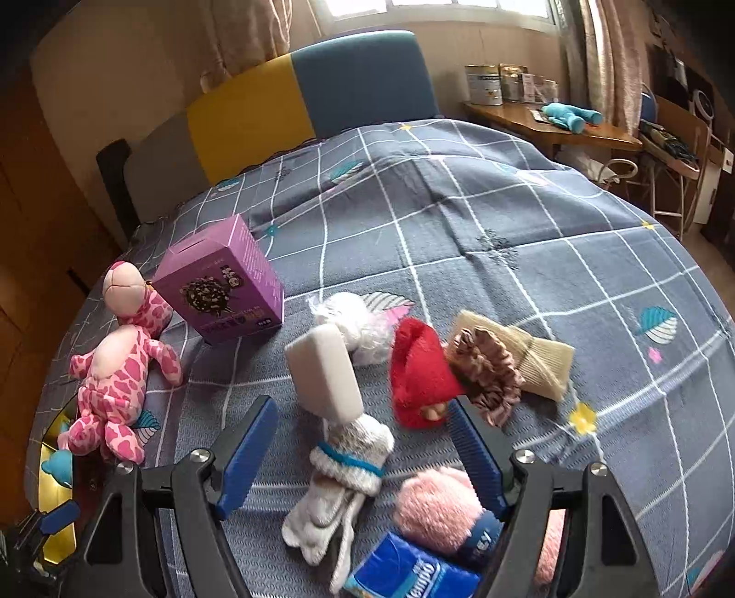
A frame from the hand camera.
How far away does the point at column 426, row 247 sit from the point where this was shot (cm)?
32.2 centimeters.
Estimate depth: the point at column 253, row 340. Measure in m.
0.299 meters.
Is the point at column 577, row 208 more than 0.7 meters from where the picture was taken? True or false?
False.
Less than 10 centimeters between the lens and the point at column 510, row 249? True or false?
False.
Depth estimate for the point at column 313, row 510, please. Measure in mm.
150 millimeters.
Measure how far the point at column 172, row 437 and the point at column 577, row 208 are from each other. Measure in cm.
58.6 centimeters.
